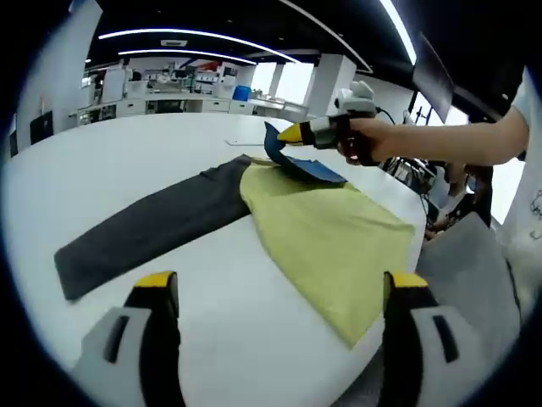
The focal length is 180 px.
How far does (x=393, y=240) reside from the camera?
1.026ft

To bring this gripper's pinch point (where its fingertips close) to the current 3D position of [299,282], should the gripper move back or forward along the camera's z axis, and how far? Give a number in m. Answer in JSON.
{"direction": "forward", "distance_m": 0.070}

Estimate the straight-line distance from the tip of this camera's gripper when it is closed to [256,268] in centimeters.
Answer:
8.6

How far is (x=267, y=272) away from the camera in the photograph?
20.0 cm

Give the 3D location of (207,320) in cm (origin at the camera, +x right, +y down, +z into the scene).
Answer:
(-6.8, 11.4, 13.0)

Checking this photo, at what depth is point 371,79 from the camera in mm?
4007

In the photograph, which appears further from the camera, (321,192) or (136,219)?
(321,192)

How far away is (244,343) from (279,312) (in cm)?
5.1

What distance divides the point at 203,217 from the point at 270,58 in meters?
7.47

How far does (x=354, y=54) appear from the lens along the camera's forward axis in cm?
304.9

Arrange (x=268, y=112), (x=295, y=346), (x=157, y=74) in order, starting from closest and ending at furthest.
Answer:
(x=295, y=346) → (x=268, y=112) → (x=157, y=74)

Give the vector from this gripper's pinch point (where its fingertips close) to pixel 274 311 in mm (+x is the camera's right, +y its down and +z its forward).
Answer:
(-1, 66, 35)

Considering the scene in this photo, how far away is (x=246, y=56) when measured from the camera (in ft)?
17.32

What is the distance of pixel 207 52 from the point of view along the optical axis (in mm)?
4367

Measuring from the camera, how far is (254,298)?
166 millimetres

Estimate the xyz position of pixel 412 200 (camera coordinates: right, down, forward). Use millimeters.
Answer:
(568, 4, 602)

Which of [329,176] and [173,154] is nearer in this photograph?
[173,154]

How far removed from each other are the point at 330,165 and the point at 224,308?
1.870ft

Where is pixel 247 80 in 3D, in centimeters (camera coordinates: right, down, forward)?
(-126.2, -482.7, 607.0)

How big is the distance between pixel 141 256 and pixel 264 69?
7.72m

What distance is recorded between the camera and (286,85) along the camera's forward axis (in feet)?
17.88

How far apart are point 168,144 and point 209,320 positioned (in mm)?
474

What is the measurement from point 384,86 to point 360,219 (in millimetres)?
5673

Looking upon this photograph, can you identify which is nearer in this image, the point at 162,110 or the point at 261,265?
the point at 261,265

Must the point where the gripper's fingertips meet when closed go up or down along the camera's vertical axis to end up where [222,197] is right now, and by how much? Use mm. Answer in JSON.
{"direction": "up", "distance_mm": 53}

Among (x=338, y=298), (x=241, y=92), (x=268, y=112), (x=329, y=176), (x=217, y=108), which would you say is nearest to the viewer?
(x=338, y=298)

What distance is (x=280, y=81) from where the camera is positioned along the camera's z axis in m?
5.58
